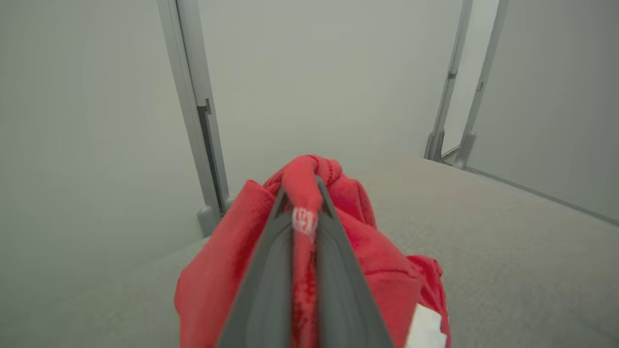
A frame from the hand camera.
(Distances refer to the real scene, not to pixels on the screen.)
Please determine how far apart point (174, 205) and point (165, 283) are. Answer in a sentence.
The Euclidean distance from point (174, 205) to point (165, 283) measures 355 mm.
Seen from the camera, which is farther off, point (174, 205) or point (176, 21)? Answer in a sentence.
Of point (174, 205) and point (176, 21), the more distant from the viewpoint is point (174, 205).
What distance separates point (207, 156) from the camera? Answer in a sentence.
The distance between the lens and point (207, 156) is 563 mm.
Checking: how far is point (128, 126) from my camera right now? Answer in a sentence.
The z-distance from the camera to point (128, 126) is 439 mm.
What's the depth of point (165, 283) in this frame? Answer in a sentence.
Point (165, 283) has a depth from the camera of 244 mm.
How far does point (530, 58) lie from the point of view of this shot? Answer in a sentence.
In camera coordinates, point (530, 58) has a depth of 681 mm.
